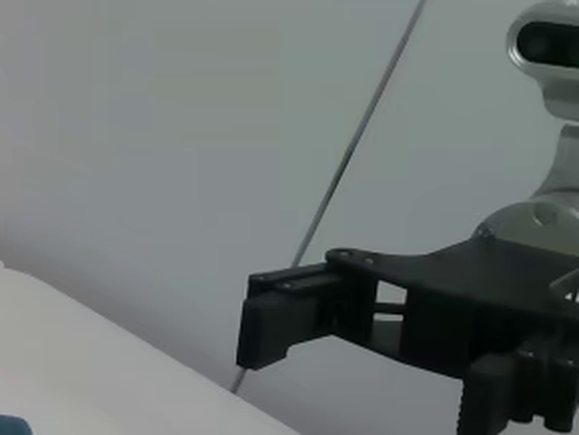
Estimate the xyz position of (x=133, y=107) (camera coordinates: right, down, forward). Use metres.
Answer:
(-0.126, -0.089, 0.981)

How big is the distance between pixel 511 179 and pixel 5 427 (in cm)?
45.6

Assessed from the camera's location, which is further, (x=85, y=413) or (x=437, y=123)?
(x=437, y=123)

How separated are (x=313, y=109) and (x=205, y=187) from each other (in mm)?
106

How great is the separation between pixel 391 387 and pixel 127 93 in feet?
1.03

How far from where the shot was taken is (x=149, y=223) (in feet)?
3.18

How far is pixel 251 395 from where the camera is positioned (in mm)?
933

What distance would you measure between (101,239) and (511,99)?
0.34 metres

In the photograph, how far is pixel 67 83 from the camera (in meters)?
1.00

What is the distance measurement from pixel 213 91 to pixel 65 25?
14.6 cm

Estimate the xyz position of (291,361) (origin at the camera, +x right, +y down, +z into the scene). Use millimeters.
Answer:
(1, 108, 929)

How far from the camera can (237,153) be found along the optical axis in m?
0.95

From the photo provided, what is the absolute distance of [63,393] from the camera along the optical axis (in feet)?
2.36

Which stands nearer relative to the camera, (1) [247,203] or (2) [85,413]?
(2) [85,413]

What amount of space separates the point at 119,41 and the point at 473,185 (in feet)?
1.03

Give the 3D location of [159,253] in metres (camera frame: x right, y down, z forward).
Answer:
(-0.103, 0.028, 0.966)

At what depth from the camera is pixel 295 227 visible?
3.069 feet

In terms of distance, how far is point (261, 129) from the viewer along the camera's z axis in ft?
3.11

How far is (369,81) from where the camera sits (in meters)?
0.93

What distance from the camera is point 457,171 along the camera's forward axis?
90.3 cm
